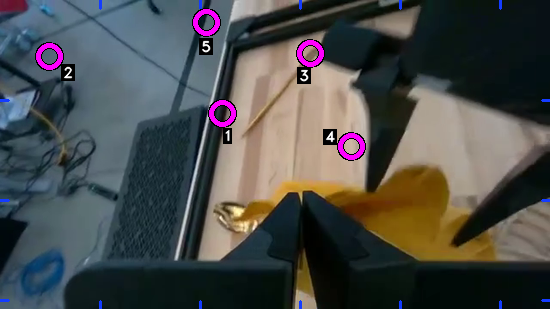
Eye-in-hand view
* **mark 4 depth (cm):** 38.8
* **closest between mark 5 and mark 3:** mark 3
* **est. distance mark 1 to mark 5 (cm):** 189.4
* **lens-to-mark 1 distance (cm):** 50.7
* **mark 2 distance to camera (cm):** 299.6
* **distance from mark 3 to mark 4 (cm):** 20.5
